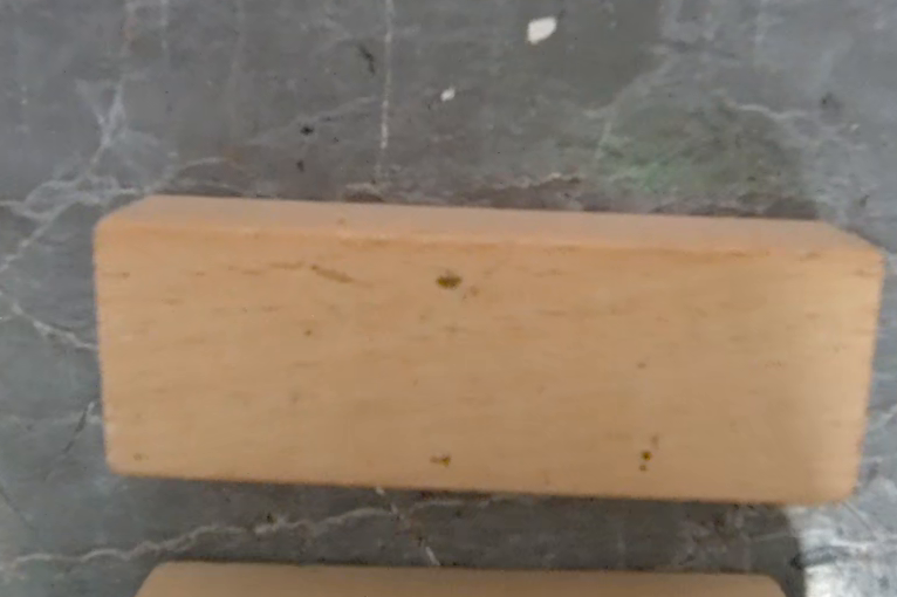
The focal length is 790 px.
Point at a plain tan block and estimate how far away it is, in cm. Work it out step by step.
Location: (322, 341)
Endpoints: (98, 333), (870, 365)
Size in pixels = √((870 − 98)² + (365 − 333)²) = 773 px
Physical size ≈ 7.4 cm
Distance = focal length × physical size / size in pixels = 790 × 7.4 / 773 = 7.6 cm
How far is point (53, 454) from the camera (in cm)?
9.5
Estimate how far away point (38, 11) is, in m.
0.085
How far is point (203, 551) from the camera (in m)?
0.097
